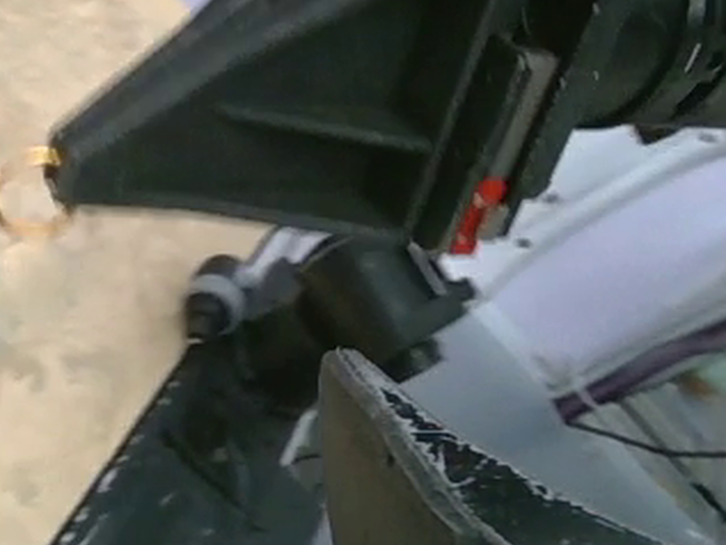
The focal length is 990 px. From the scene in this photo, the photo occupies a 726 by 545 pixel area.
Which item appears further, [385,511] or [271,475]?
[271,475]

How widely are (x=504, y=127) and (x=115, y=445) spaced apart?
1.194ft

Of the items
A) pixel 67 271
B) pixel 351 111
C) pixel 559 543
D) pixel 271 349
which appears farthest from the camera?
pixel 271 349

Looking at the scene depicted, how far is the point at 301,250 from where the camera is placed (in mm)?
728

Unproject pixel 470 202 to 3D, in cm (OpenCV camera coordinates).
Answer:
(2.2, -1.6, 22.2)

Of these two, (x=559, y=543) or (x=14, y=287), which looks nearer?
(x=559, y=543)

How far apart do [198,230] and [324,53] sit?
468 mm

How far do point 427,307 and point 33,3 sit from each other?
1.131ft

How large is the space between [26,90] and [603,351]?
54.4 centimetres

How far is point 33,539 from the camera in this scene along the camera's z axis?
1.473 ft

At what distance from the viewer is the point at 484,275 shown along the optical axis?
0.880 metres

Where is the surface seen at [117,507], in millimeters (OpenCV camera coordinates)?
(-124, 118, 491)

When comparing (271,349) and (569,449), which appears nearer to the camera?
(271,349)

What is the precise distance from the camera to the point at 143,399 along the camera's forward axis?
1.788 ft

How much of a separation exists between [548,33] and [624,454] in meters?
0.778

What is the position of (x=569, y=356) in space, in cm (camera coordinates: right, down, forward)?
(17.3, 7.1, 90.7)

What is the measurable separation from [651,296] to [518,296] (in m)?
0.105

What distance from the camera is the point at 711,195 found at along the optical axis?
807 millimetres

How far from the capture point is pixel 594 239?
2.777 feet

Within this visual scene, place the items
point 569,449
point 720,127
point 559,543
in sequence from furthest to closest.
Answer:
point 569,449 > point 720,127 > point 559,543

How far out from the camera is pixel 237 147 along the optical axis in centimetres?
20.6

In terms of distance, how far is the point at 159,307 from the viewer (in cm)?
59.2

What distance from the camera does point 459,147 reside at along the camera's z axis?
8.54 inches
